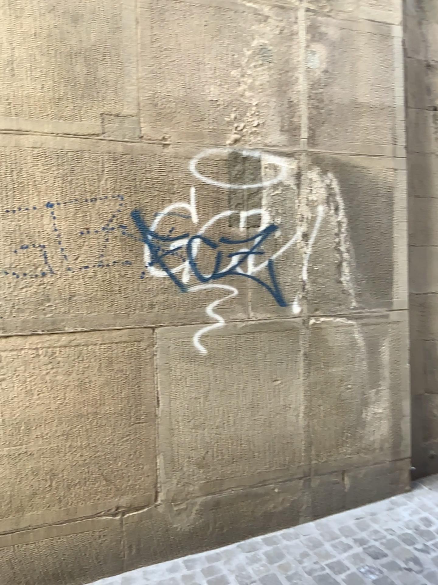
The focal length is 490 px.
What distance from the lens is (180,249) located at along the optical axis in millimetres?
2426

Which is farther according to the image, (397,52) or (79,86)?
(397,52)

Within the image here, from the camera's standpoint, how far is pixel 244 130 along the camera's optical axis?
2514 mm

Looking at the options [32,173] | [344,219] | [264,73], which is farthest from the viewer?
[344,219]

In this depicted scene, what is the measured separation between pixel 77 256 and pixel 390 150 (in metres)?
1.86

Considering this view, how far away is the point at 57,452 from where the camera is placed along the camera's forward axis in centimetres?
228

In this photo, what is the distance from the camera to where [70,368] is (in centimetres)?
228

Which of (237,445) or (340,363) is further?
(340,363)

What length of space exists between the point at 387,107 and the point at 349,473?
212 centimetres

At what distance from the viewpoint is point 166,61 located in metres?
2.36

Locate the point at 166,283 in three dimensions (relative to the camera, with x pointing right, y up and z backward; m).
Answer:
(-0.26, 0.04, -2.41)

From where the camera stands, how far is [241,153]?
8.23 ft

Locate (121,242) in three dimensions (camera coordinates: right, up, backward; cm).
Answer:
(-47, 23, -233)

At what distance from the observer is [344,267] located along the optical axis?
2748 millimetres

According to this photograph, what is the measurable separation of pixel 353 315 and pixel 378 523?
3.76 feet

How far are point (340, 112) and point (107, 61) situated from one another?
4.15ft

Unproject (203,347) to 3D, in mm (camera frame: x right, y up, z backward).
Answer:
(-86, -289, -2492)

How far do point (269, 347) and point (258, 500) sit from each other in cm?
83

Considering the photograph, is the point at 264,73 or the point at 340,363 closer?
the point at 264,73

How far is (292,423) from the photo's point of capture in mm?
2693

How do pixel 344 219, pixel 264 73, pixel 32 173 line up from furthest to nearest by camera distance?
1. pixel 344 219
2. pixel 264 73
3. pixel 32 173

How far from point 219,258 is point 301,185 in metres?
0.62

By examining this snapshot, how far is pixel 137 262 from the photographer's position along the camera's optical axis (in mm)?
2359
